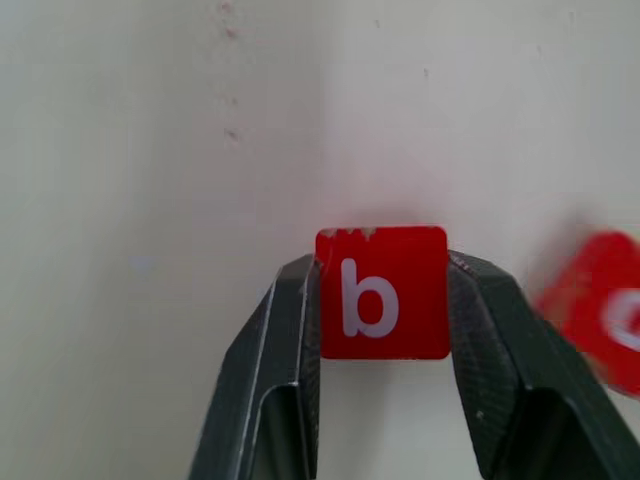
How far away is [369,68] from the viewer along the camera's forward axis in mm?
104

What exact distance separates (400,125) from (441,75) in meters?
0.018

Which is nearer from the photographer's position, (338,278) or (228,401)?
(228,401)

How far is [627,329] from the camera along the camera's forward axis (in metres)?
0.089

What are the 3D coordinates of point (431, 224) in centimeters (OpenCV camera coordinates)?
(2.9, -0.4, 9.7)

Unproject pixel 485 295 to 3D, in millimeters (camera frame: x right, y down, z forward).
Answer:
(32, 11, 74)

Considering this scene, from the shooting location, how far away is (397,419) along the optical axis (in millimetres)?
90

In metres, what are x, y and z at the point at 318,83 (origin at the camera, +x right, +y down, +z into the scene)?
(0.001, -0.041, 0.103)

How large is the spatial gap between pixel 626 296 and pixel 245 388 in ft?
0.290

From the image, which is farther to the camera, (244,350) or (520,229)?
(520,229)

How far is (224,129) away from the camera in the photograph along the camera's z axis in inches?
4.03

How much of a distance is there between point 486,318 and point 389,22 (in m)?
0.081

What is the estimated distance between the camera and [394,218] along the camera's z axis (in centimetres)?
9.7

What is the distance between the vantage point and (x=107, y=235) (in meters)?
0.100

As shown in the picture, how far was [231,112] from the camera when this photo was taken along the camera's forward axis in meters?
0.103

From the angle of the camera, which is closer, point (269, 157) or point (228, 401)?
point (228, 401)

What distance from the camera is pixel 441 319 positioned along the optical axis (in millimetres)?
93

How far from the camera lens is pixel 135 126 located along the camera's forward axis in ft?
0.333

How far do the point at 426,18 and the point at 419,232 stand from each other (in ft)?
0.190

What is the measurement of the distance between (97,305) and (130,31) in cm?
7.2

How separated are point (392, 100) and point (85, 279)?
0.300ft
